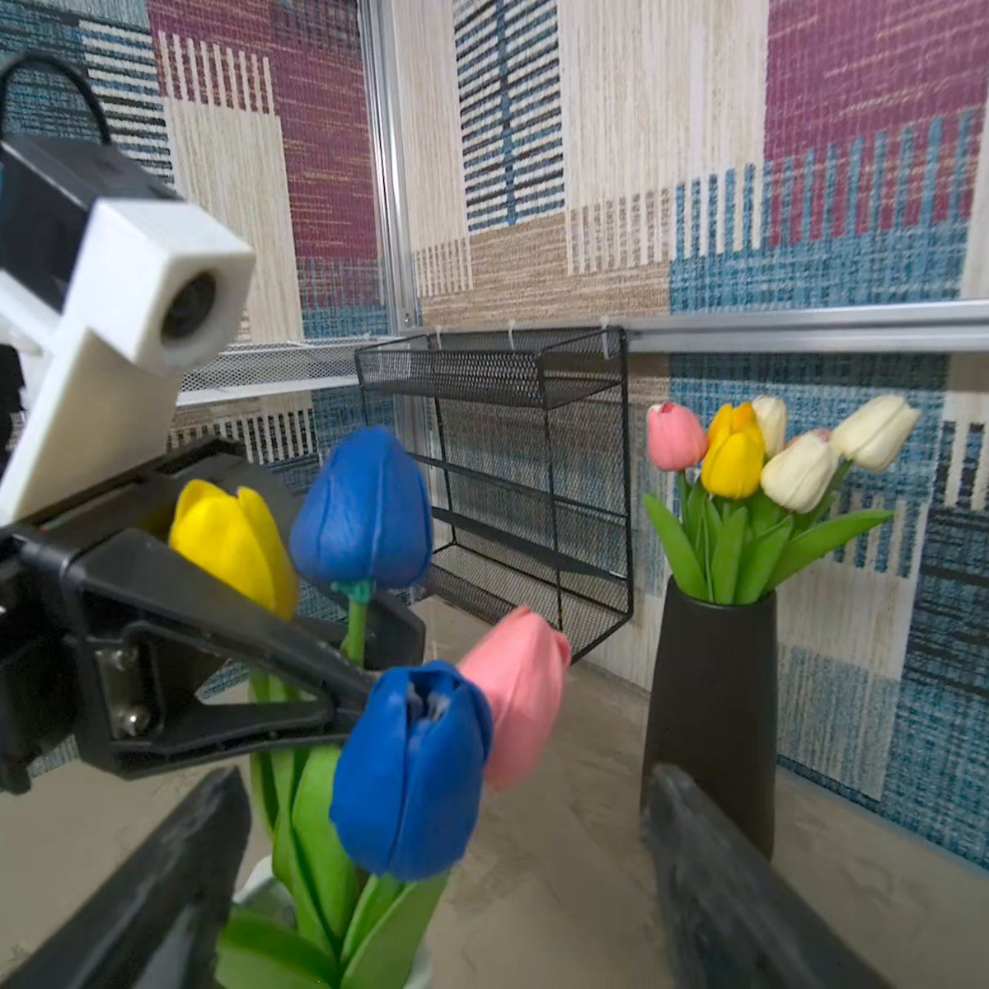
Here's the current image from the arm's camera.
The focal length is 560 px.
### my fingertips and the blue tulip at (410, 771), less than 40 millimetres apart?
yes

